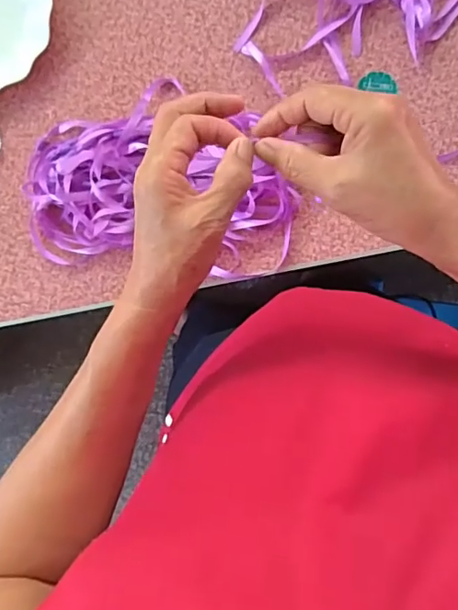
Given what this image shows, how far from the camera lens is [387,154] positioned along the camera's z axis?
0.273 metres

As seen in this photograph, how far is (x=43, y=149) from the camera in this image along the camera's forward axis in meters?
0.611

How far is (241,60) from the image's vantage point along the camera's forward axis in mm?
573

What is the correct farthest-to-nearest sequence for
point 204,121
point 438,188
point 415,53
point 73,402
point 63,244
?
point 63,244 > point 415,53 > point 73,402 > point 204,121 > point 438,188

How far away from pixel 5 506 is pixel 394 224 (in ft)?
0.986

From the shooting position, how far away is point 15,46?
1.963 feet

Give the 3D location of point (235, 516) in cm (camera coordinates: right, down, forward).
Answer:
(0.3, 8.7, 23.5)

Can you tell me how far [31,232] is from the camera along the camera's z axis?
2.089ft

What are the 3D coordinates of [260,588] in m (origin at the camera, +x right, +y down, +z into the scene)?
(0.012, 0.099, 0.202)

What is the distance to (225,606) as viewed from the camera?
7.80 inches

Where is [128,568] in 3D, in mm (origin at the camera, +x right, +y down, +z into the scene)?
(-39, 101, 223)

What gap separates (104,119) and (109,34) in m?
0.102

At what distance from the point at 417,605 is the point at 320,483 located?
6.6 cm

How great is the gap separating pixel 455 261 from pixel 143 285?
18.7 cm

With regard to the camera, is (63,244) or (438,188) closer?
(438,188)

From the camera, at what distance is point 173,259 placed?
318mm

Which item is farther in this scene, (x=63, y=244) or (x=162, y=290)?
(x=63, y=244)

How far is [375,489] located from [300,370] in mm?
138

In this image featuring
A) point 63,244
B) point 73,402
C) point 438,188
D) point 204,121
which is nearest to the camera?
point 438,188

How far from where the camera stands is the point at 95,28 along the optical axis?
587mm

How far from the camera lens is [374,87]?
56.2 cm
